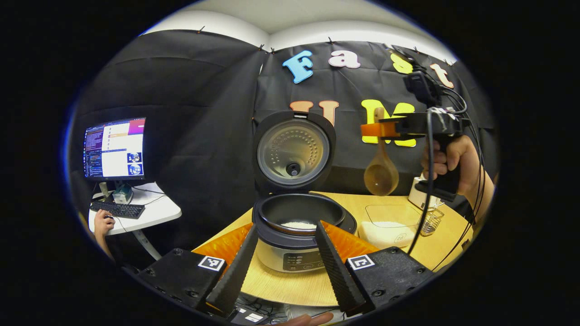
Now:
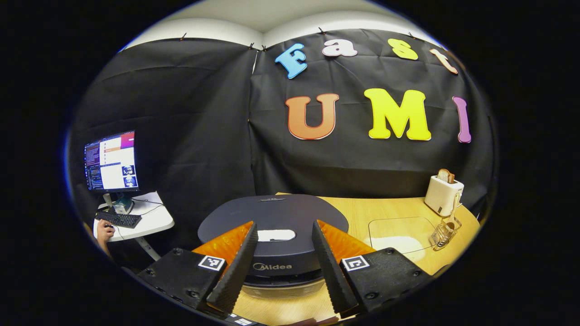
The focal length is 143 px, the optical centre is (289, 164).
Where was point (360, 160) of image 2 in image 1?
[353, 160]
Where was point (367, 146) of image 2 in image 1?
[360, 148]
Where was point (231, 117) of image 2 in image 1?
[237, 114]
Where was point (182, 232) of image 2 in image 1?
[181, 224]
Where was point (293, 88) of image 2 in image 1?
[298, 92]
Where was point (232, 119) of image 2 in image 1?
[237, 116]
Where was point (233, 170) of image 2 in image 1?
[234, 165]
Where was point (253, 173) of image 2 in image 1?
[252, 169]
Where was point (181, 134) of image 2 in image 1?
[188, 126]
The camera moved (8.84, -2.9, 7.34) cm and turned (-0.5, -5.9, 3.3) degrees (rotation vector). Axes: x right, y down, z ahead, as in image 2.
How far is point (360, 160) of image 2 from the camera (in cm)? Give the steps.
In image 1: (353, 160)
Lens distortion: too large to triangulate
Depth ≈ 63.4 cm
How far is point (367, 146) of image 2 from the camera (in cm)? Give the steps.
In image 1: (360, 148)
Lens distortion: too large to triangulate
Depth ≈ 61.0 cm
